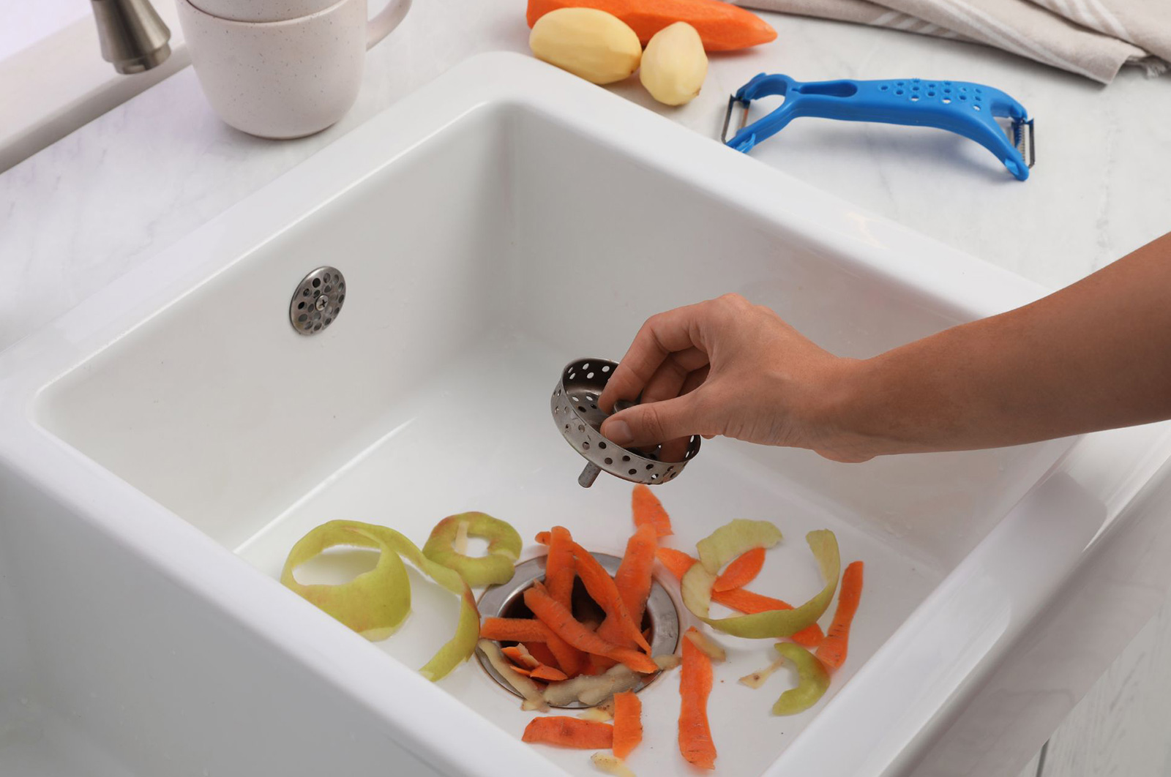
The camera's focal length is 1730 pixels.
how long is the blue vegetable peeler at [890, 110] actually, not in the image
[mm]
172 mm.
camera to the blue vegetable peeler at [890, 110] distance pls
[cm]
98.3 cm.
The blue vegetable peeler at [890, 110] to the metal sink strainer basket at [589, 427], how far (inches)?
11.6 in.
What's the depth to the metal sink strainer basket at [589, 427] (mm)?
820 mm.
